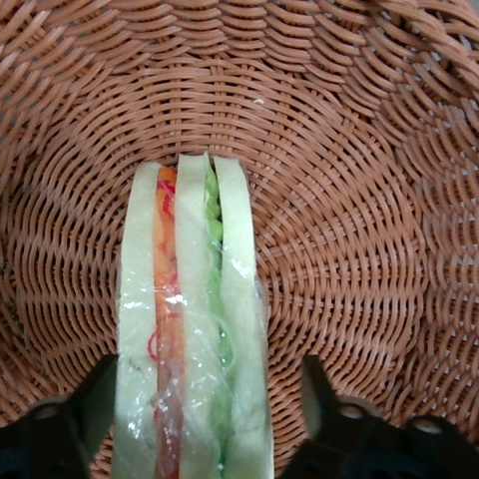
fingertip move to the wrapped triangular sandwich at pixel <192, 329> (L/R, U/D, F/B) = left 0.5 cm, up 3.0 cm and back 3.1 cm
